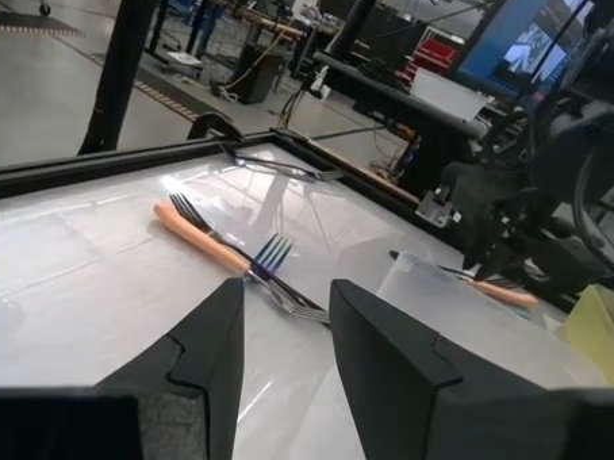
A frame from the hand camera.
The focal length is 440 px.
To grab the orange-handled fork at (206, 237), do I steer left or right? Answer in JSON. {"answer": "left"}
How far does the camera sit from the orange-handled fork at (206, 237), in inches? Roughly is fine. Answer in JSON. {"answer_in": 16}
